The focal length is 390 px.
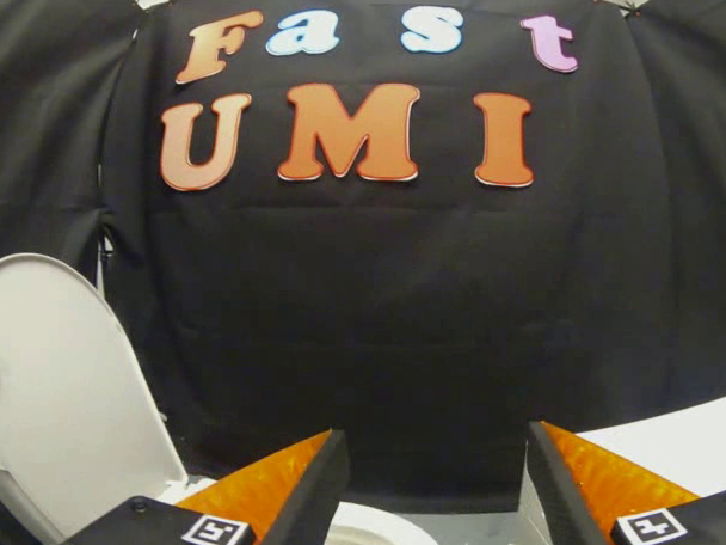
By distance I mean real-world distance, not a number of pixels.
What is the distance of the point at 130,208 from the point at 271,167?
0.621 metres

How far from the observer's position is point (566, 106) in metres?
1.009

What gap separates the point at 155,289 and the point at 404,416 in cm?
104.3

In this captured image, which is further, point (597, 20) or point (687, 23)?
point (597, 20)

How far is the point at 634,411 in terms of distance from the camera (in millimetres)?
975

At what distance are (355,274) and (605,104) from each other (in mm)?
1064

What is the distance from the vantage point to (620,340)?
0.985 m

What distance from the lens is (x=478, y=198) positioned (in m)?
1.046

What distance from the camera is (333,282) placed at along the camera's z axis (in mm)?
1114

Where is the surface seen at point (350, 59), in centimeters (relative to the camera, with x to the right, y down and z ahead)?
(-8.0, -79.9, 108.7)

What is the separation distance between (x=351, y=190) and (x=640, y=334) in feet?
3.413

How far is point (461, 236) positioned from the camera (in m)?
1.050

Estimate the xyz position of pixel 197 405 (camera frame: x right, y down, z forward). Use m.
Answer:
(-0.668, 0.577, 1.309)

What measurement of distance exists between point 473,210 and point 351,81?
614 millimetres

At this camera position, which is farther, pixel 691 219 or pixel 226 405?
pixel 226 405

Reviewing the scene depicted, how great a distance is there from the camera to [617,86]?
0.992 metres

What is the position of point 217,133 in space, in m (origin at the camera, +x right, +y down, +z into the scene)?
(-0.512, -0.522, 1.154)

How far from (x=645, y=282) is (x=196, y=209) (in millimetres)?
1481

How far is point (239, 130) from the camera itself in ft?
3.741

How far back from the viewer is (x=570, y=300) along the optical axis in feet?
3.315
